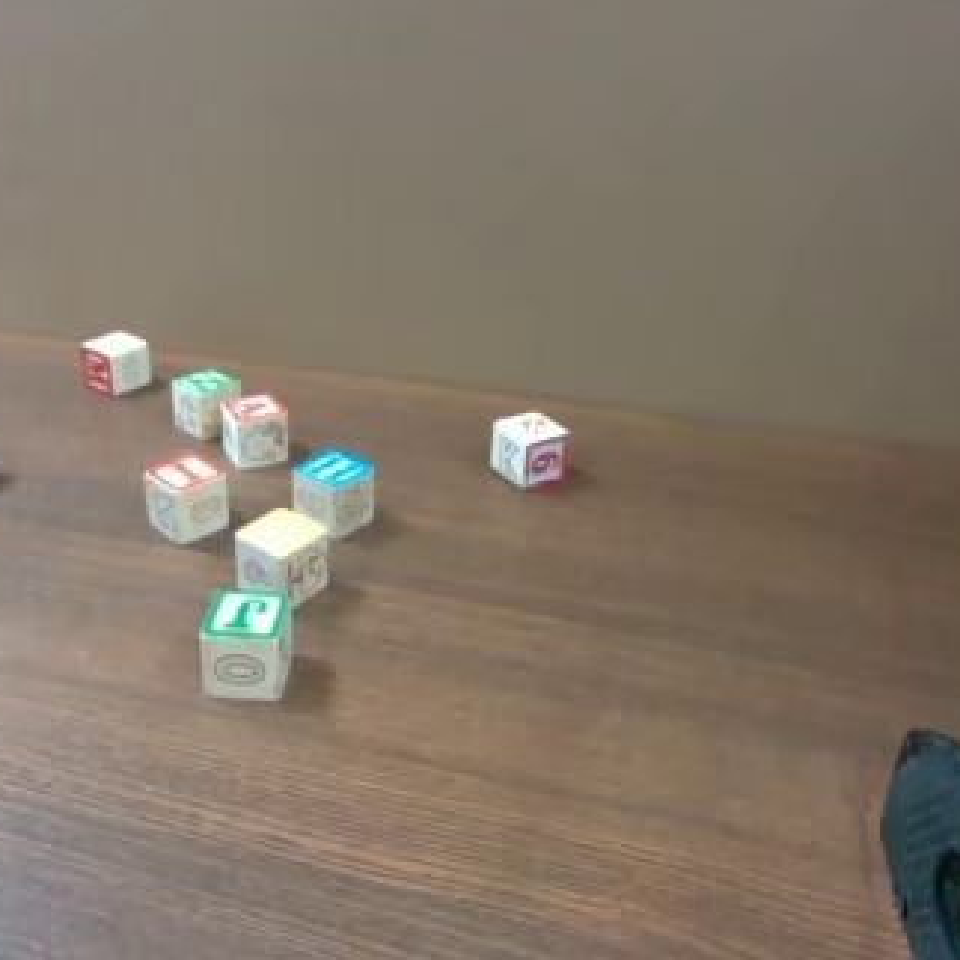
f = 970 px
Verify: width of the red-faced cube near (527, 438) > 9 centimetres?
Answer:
no
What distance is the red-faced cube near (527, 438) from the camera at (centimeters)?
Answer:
51.7 centimetres
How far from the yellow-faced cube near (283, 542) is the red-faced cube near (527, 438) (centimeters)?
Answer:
16.0 centimetres
